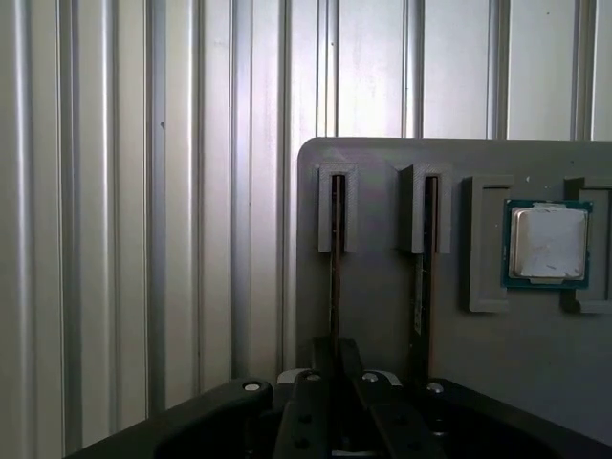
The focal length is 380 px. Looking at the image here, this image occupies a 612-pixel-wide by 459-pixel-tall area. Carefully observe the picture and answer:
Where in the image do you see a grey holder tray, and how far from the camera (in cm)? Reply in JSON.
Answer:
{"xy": [378, 316], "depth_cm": 16.8}

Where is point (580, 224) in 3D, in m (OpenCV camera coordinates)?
(0.114, -0.004, 0.155)

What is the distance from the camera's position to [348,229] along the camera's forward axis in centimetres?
15.7

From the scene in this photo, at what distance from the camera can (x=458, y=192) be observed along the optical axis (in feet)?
0.541

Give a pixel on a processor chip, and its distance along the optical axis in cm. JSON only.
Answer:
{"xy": [548, 244], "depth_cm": 15.5}

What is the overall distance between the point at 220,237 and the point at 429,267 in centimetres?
9.3

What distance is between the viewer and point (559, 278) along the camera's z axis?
0.157 metres

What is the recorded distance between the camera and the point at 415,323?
0.165 metres

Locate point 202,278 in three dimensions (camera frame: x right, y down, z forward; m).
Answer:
(-0.048, 0.021, 0.174)

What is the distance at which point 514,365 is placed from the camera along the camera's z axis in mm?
169

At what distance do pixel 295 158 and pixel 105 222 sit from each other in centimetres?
9.2

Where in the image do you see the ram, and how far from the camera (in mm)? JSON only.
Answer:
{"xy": [335, 287], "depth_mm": 162}

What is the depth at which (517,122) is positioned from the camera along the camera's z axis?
0.560 ft

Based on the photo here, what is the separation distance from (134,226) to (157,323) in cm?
4.6

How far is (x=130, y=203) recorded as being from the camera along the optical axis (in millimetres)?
173

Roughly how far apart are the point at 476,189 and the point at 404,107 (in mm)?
49

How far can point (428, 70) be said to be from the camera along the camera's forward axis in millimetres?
171
